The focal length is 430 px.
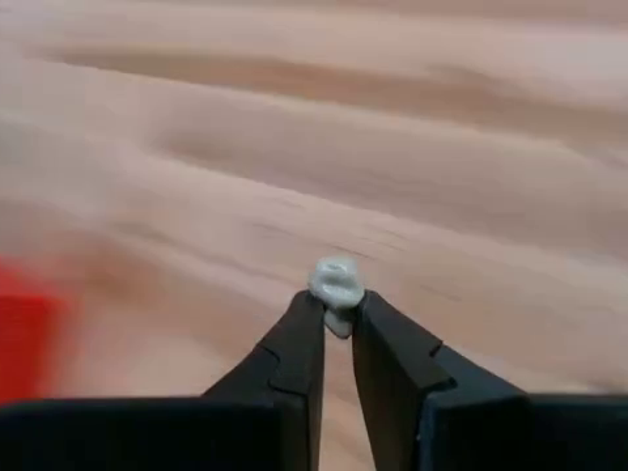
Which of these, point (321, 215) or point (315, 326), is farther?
point (321, 215)

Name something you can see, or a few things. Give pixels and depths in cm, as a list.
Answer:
- whitish trinket (335, 280): 10.1 cm

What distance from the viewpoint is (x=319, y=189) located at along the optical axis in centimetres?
19.6

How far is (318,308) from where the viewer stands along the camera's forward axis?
0.303 ft

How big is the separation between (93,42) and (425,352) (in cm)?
26.9

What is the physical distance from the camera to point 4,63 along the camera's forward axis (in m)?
0.275

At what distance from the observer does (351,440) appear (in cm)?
18.8

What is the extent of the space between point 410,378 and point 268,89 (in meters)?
0.175

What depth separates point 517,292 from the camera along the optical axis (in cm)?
16.7

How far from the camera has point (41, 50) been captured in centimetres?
26.3

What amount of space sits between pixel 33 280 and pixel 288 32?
0.212m

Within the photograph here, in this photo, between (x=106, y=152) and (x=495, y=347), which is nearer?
(x=495, y=347)

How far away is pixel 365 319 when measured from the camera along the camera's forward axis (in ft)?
0.284

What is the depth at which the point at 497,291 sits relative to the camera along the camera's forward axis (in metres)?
0.169

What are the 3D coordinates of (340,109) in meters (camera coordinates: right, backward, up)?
(0.012, -0.194, 0.058)

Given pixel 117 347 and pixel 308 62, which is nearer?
pixel 308 62

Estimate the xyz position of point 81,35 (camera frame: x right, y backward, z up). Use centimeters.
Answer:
(-14.1, -25.1, 12.2)

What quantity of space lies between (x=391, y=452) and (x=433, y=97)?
0.485ft
